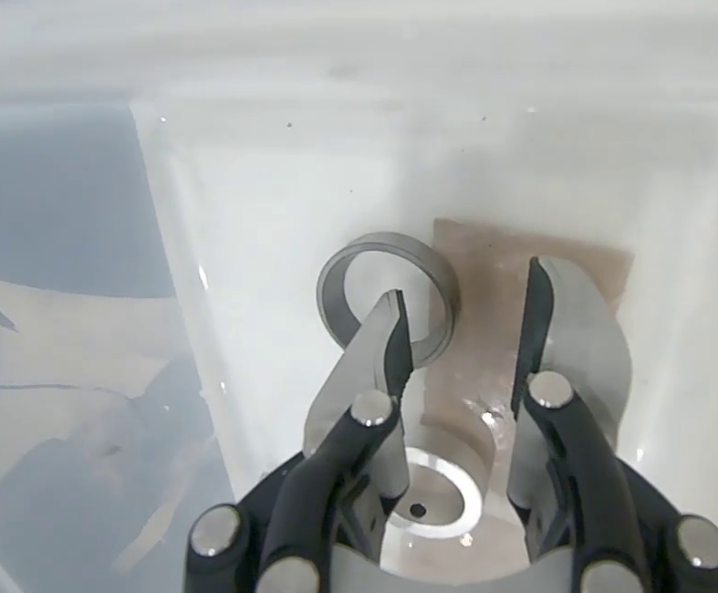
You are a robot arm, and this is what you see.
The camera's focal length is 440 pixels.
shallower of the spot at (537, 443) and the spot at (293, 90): spot at (537, 443)
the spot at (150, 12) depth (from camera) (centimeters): 13.0
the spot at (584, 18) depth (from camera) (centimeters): 9.2
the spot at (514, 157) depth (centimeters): 11.4
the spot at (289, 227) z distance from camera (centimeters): 15.0
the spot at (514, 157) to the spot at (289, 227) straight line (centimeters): 7.5
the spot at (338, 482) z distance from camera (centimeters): 7.7
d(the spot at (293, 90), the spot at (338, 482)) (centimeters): 10.5
